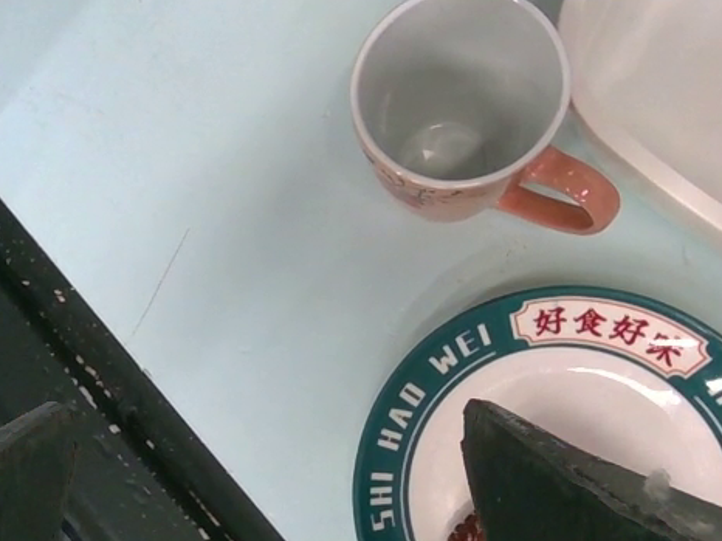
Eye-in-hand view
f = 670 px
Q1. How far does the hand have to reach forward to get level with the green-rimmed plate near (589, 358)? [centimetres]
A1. 11.4cm

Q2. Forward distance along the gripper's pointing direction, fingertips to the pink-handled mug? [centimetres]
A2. 19.7cm

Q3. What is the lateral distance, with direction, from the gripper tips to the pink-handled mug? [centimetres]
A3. right by 8.5cm

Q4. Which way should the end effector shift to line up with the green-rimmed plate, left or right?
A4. right

